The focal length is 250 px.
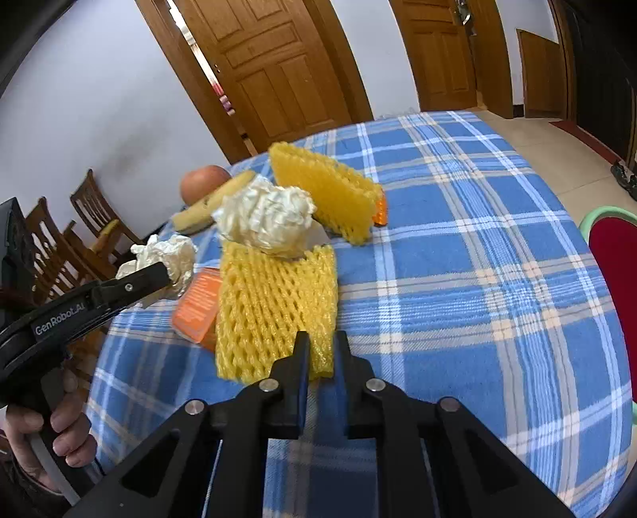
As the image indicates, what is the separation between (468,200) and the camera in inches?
6.69

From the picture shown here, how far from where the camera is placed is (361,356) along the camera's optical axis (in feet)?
0.433

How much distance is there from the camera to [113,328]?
0.254 meters

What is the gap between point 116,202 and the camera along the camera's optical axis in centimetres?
134.8

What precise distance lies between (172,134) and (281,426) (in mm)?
1722

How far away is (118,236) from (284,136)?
1463 millimetres

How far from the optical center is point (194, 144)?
1.252 meters

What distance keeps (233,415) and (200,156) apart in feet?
5.568

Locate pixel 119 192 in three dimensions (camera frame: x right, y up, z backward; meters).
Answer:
(-1.519, 0.637, -1.304)

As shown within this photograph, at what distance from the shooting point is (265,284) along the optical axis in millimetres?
135

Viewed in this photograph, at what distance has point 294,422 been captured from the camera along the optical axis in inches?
2.59

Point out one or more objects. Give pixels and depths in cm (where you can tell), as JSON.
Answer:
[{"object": "flat yellow foam net", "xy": [275, 302]}, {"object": "orange box", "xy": [197, 307], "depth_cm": 13.7}]

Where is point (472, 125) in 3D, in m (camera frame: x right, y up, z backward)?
(0.213, 0.211, -0.241)

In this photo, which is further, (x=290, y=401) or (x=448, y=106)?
(x=448, y=106)

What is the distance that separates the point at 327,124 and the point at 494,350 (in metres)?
1.842

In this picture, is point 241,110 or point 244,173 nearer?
point 244,173

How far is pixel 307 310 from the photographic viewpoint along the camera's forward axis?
5.39 inches

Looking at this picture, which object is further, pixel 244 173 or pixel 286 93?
pixel 286 93
